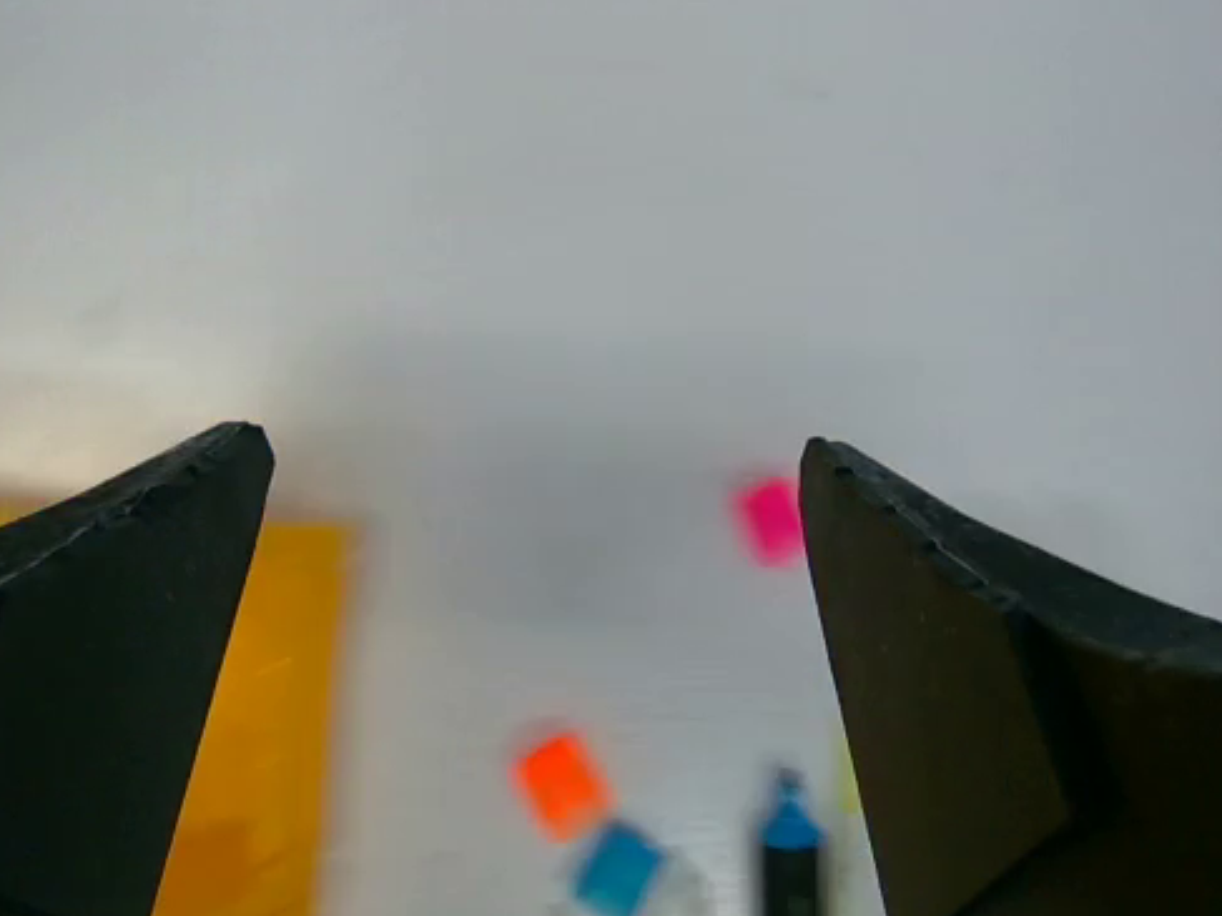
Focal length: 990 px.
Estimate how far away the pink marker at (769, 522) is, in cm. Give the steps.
Actual span: about 3.5 cm
Edges: (764, 481), (775, 565)
Apparent span = sqrt((775 - 764)^2 + (565 - 481)^2) = 85 px
Distance = focal length * actual span / apparent span = 990 * 3.5 / 85 = 40.8 cm
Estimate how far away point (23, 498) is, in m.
0.34
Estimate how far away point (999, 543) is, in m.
0.10
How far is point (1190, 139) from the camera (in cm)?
48.2
